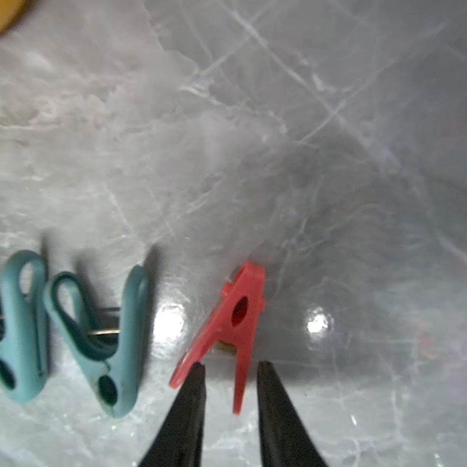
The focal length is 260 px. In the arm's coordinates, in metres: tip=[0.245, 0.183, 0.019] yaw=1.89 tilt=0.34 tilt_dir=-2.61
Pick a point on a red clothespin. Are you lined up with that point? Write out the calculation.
Red clothespin: at (237, 319)
Going straight down, the gripper lands at: (226, 356)
Gap right in the image ≈ 0.004 m
Gap up in the image ≈ 0.019 m
Image right, in the arm's axes = (cos(yaw), sin(yaw)) = (cos(1.89), sin(1.89)) = (-0.314, 0.949)
Image up, in the arm's axes = (-sin(yaw), cos(yaw)) = (-0.949, -0.314)
Move = gap right · image right + gap up · image up = 0.004 · (-0.314, 0.949) + 0.019 · (-0.949, -0.314) = (-0.019, -0.002) m
New position = tip + move = (0.245, 0.183) + (-0.019, -0.002) = (0.226, 0.181) m
Distance to move = √((-0.019)² + (-0.002)²) = 0.019 m
Lined up (within 0.02 m)? 0.019 < 0.02, so yes
